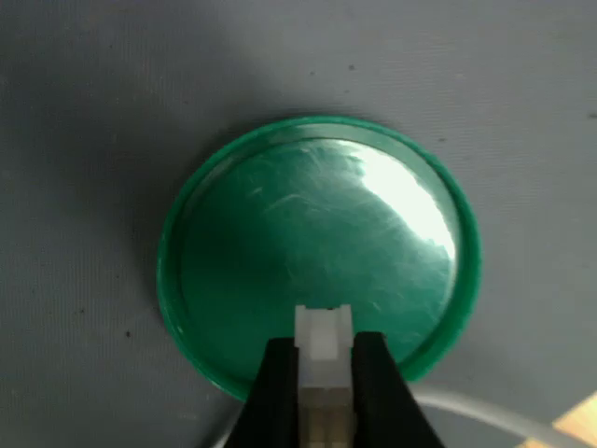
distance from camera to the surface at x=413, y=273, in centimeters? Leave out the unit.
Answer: 15.8
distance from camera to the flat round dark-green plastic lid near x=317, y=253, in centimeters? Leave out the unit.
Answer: 15.5
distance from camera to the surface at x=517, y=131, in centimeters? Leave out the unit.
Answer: 14.9
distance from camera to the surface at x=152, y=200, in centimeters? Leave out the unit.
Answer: 15.0
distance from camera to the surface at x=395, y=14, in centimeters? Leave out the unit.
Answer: 13.8
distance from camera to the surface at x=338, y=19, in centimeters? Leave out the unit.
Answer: 13.8
